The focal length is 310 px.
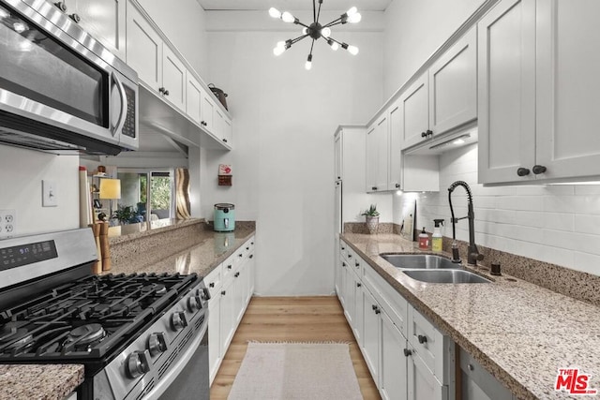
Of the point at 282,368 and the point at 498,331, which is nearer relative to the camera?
the point at 498,331

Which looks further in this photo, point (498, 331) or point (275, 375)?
point (275, 375)

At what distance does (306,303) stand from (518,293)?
2.78m

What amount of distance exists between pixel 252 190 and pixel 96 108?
2.99 metres

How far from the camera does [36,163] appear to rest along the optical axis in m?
1.40

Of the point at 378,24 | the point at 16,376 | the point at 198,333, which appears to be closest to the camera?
the point at 16,376

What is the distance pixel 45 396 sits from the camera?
25.4 inches

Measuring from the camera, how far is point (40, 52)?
0.94 m

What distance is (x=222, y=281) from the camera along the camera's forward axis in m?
2.33

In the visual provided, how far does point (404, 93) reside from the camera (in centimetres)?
245

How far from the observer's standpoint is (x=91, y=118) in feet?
3.75

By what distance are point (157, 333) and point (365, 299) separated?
1645 mm

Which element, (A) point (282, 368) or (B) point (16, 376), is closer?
(B) point (16, 376)

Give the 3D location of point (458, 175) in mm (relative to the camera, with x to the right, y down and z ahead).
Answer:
(1161, -178, 2293)

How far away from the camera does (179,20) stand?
3277 mm

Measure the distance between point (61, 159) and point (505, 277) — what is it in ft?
7.61

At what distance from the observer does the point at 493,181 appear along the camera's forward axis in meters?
1.35

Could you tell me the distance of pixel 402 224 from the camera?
11.1 ft

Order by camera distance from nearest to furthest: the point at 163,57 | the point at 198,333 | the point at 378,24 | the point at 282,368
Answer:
the point at 198,333 < the point at 163,57 < the point at 282,368 < the point at 378,24

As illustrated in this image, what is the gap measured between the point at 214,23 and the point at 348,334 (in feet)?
13.2

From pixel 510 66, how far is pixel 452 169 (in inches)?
48.5

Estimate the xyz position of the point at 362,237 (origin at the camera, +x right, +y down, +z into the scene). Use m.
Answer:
(0.66, 0.40, 3.34)

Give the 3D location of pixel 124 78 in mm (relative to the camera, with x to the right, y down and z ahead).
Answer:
(-769, -533, 1374)
